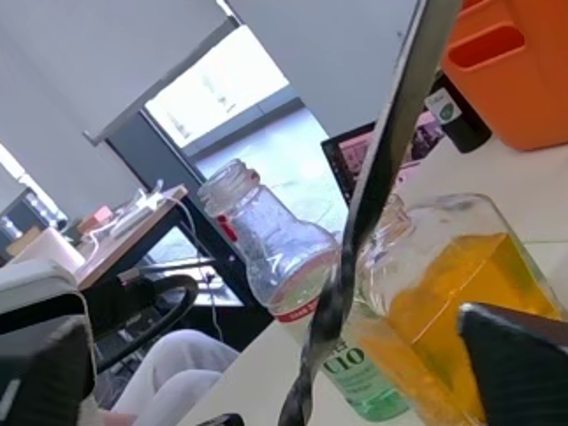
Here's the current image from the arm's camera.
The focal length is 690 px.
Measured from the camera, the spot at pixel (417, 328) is 346 mm away.
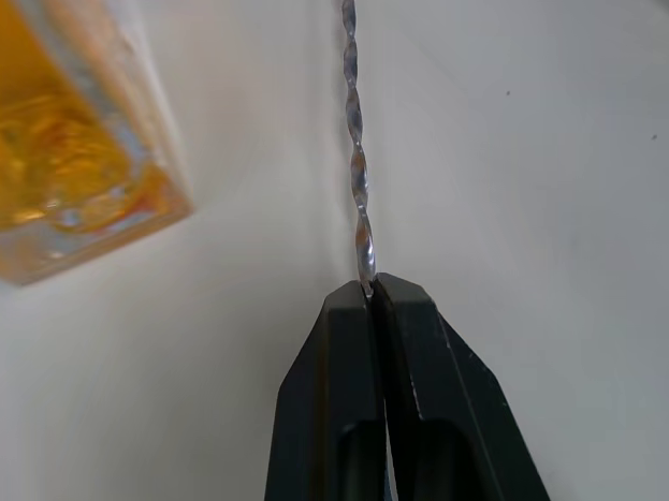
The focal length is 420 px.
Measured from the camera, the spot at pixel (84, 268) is 124 mm away.
